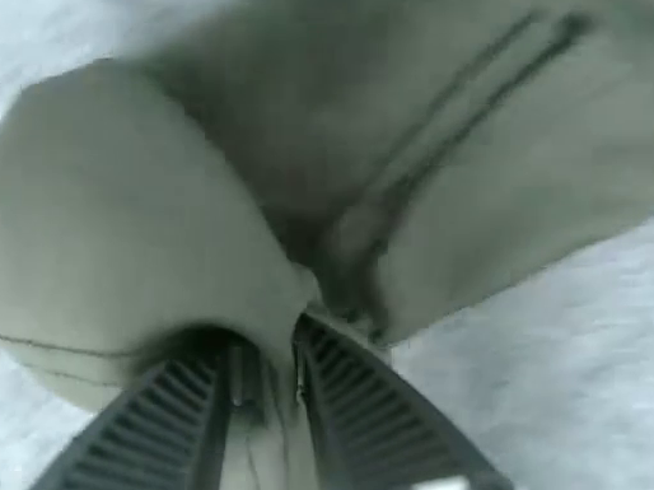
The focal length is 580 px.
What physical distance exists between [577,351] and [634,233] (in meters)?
0.051

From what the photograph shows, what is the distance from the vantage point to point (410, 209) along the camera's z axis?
16.8 cm

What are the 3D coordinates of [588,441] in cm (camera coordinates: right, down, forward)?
(10.5, 7.9, 24.5)

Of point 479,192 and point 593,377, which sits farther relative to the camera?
point 593,377

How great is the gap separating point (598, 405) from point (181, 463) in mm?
203

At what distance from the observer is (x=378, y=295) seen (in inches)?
7.08

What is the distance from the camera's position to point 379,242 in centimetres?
17.1

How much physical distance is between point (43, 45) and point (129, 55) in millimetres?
31

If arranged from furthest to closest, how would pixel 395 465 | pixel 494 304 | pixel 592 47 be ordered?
pixel 494 304 → pixel 592 47 → pixel 395 465

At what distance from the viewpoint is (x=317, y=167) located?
0.562 feet

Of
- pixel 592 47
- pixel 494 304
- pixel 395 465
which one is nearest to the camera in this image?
pixel 395 465

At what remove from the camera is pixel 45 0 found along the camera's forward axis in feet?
0.644

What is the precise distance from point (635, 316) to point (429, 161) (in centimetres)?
11.5

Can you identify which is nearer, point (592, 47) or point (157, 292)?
point (157, 292)

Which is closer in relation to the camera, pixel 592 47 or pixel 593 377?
pixel 592 47

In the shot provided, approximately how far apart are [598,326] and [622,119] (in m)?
0.095

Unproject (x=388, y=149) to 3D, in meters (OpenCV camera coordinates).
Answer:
(0.018, -0.027, 0.167)

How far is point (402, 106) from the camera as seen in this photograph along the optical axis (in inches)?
6.38

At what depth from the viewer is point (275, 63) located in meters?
0.165

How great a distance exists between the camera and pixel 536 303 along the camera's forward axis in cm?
22.7

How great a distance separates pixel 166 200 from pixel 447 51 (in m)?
0.089

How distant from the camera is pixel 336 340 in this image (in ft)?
0.379

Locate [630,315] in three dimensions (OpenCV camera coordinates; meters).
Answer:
(0.113, 0.026, 0.225)
